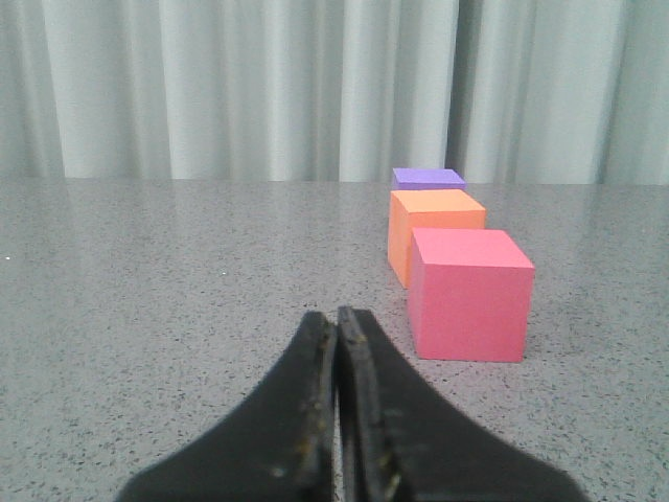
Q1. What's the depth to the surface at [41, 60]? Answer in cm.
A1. Approximately 66.0 centimetres

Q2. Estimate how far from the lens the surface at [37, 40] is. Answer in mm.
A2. Approximately 654 millimetres

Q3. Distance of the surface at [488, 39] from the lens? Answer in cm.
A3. Approximately 63.7 centimetres

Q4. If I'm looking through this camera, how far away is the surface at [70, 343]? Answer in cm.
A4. Approximately 31.2 centimetres

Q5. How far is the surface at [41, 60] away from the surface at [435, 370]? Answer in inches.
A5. Approximately 25.1 inches

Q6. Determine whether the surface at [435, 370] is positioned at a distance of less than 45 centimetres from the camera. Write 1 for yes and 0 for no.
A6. 1

